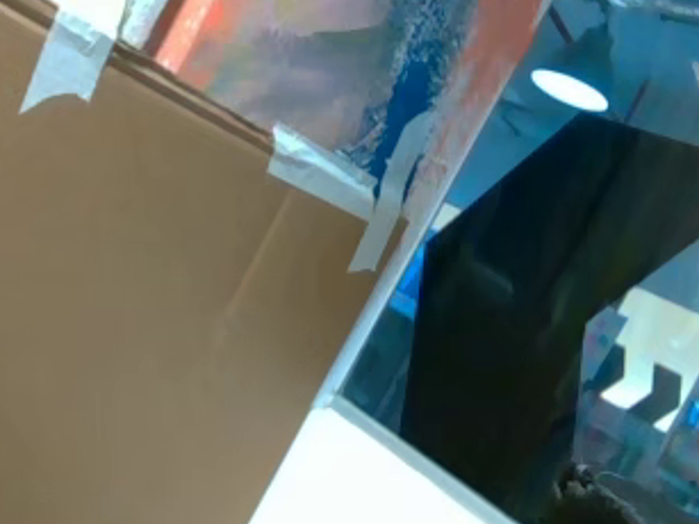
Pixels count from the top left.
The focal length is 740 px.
Question: How far is the spot at pixel (258, 297) located from the spot at pixel (215, 213) (cm)?
Answer: Around 12.6 centimetres.

Question: Which is at less depth: the spot at pixel (169, 99) or the spot at pixel (258, 297)?
Answer: The spot at pixel (169, 99).

Question: Nearer to camera: the spot at pixel (19, 388), or the spot at pixel (579, 58)?
Answer: The spot at pixel (19, 388).

